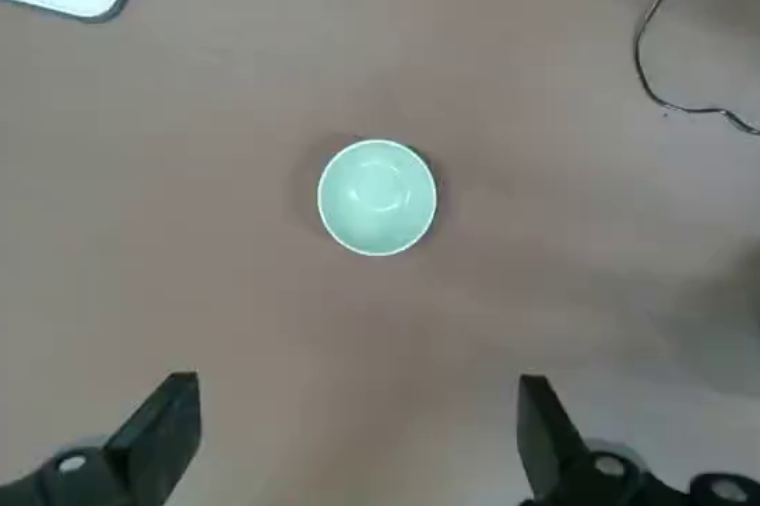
Query: What's the depth of the small green bowl at (377, 194) in this frame (inches)?
Result: about 23.6in
Query: How far above or below the gripper's pointing line does the small green bowl at (377, 194) sit in the in-hand camera (inches)?
Result: 0.3in up
